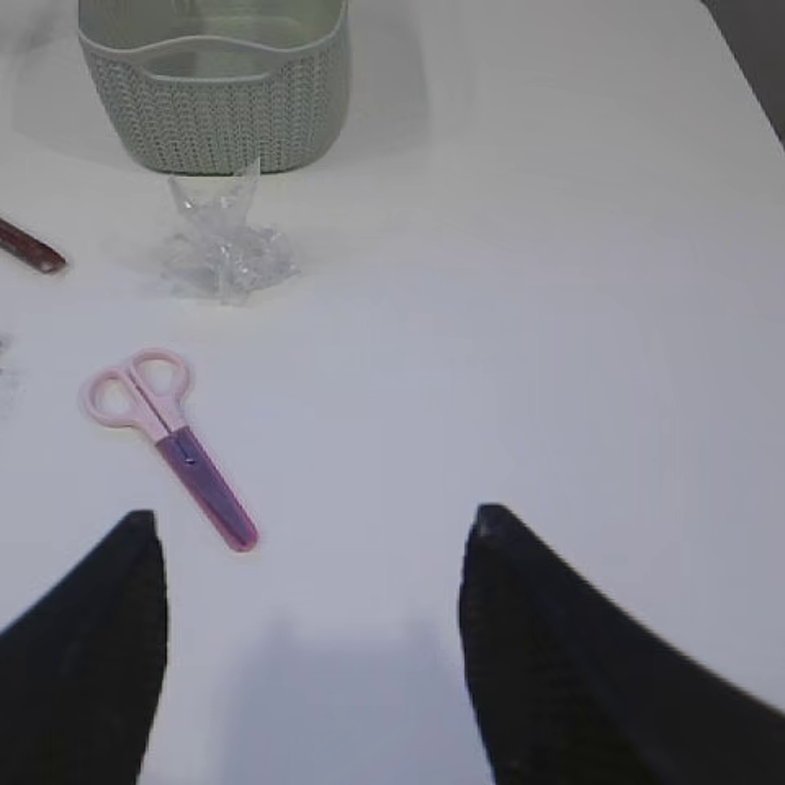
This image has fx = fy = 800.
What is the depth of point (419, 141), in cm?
52.8
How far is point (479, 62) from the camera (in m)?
0.579
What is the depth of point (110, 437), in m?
0.392
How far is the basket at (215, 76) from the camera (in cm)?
47.6
